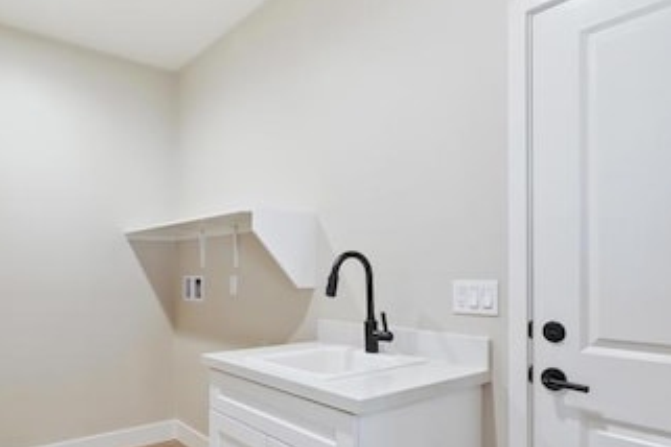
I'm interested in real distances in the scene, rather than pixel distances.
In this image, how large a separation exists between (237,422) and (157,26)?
2311 mm

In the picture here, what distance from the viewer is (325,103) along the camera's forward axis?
225cm

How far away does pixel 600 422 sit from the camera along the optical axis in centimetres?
140

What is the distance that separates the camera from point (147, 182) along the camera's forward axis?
10.4 feet

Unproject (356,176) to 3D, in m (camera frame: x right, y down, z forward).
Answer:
(0.06, -0.18, 2.07)

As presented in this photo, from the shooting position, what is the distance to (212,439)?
5.52ft

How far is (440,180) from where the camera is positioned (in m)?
1.78

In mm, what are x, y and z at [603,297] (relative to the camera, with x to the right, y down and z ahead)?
(704, 214, 1427)

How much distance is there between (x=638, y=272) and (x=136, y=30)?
273 centimetres

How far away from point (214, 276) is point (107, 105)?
4.34 ft

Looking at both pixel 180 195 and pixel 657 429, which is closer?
pixel 657 429

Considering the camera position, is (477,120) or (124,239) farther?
(124,239)

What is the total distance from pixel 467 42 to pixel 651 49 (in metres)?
0.54

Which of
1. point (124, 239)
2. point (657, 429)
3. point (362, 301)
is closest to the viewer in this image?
point (657, 429)

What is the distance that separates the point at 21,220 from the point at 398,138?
7.20 ft

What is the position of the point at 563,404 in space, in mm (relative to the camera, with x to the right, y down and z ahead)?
(632, 530, 1460)

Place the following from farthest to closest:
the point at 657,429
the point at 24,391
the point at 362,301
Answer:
the point at 24,391 > the point at 362,301 > the point at 657,429

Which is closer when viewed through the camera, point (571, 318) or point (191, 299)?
point (571, 318)

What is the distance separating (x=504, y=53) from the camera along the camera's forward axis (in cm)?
166

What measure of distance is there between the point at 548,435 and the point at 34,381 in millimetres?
2641

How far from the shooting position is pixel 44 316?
2.62m

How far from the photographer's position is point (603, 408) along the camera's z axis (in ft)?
4.55

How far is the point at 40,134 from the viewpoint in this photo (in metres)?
2.69
